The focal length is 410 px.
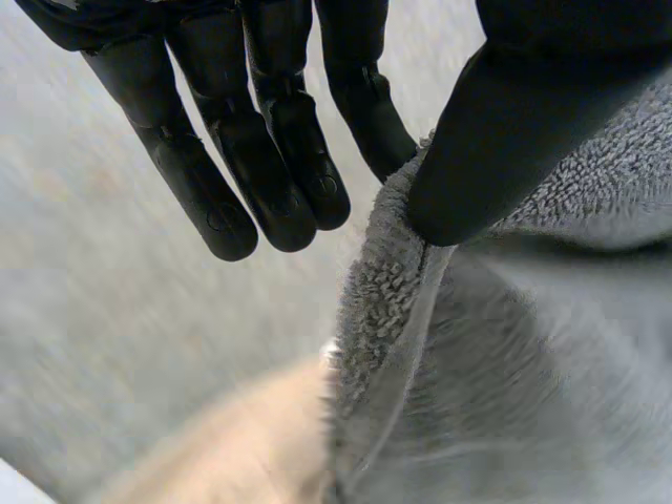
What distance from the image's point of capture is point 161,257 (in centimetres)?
59.2

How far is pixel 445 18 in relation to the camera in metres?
0.745

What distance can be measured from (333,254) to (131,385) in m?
0.362

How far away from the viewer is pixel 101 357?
576 millimetres

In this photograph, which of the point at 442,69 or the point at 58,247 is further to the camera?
the point at 442,69

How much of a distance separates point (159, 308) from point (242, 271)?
130 mm

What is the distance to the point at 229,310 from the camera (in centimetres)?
63.5

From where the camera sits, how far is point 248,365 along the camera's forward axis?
2.138ft

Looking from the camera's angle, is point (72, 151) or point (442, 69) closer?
point (72, 151)

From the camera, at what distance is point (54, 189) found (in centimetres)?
53.9

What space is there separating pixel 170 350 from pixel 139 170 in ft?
0.864

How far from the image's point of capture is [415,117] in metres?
0.733

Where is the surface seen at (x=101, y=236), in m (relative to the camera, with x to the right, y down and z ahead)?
(-0.324, -0.026, 0.563)

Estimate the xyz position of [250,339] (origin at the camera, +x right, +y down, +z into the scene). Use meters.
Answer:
(-0.136, 0.133, 0.650)

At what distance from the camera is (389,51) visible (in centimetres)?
70.6

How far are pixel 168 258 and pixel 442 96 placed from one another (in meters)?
0.551

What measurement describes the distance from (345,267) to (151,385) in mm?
350

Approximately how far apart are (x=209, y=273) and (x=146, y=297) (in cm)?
9.3

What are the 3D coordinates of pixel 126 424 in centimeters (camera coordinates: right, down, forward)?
(-30.7, 24.7, 59.6)

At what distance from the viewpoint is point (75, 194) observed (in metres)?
0.547
